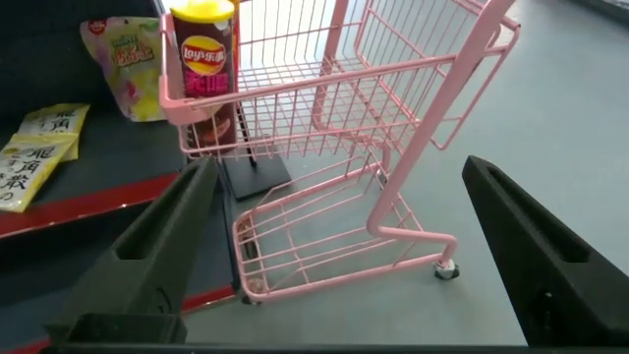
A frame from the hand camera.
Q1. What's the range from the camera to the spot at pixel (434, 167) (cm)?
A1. approximately 133.4 cm

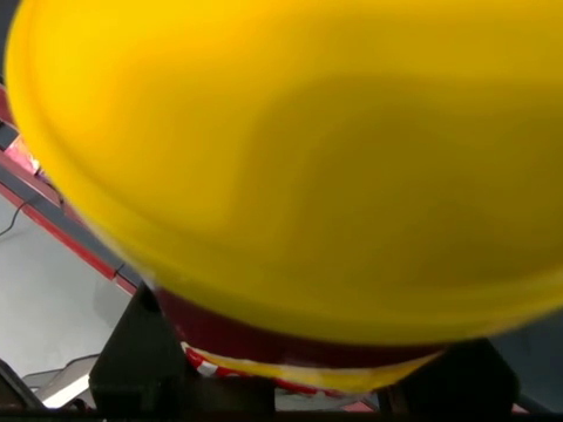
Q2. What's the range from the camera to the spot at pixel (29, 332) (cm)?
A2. approximately 117.1 cm

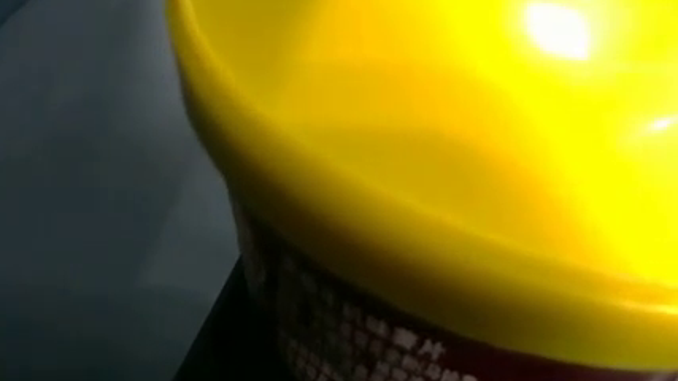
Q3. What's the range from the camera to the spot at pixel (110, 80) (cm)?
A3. approximately 34.1 cm

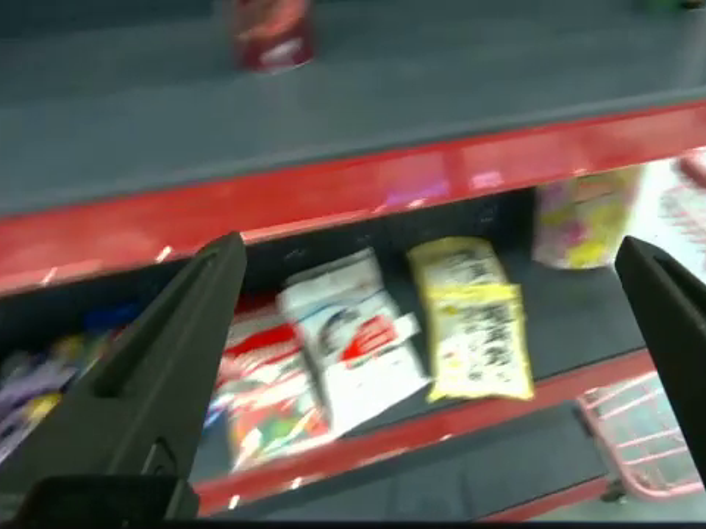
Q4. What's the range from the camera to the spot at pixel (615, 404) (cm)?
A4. approximately 105.8 cm

